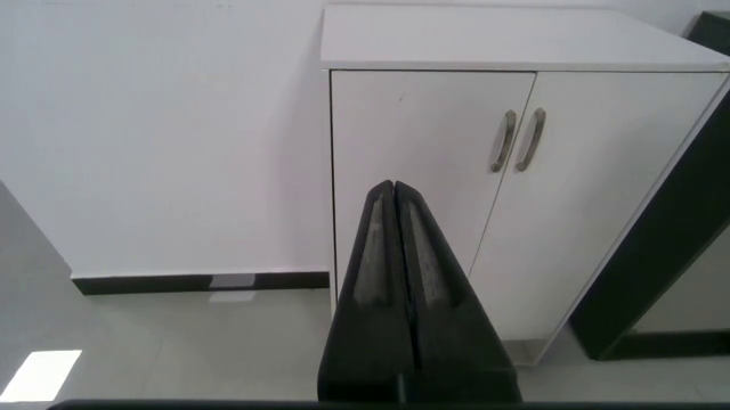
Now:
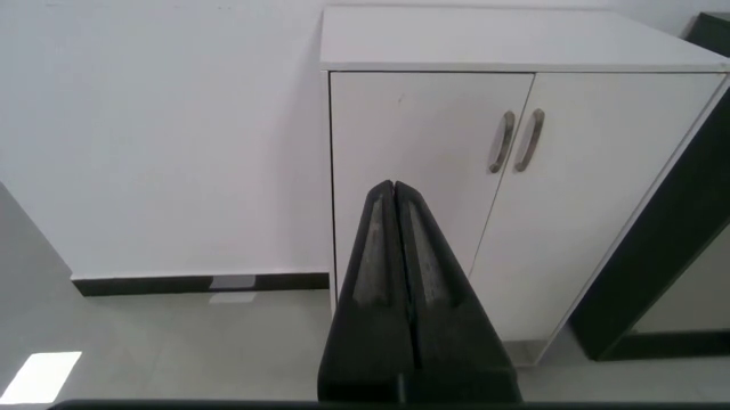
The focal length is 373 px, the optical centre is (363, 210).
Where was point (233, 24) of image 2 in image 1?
[233, 22]
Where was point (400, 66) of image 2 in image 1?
[401, 66]
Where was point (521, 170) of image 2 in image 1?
[522, 170]
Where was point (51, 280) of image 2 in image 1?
[51, 279]
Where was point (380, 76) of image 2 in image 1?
[381, 76]
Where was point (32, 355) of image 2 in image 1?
[32, 353]
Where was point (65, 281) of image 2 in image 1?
[65, 280]
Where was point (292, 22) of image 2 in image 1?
[292, 20]
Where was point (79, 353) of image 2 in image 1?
[79, 352]
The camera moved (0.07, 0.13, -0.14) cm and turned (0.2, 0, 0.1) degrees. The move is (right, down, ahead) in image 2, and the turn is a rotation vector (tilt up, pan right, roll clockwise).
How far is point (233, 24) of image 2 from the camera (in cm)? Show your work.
Match in image 1: (233, 22)
Lens distortion: small
Without the rotation = (233, 22) rotated by (-0.2, 0, -0.1) degrees = (233, 24)
Shift in x = 233 - 233 = 0 px, too small to triangulate
Depth ≈ 56.6 cm
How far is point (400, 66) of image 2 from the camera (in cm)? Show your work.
Match in image 1: (401, 66)
Lens distortion: small
Without the rotation = (401, 66) rotated by (-0.2, 0, -0.1) degrees = (401, 67)
Shift in x = 401 - 400 = 1 px, too small to triangulate
Depth ≈ 39.9 cm
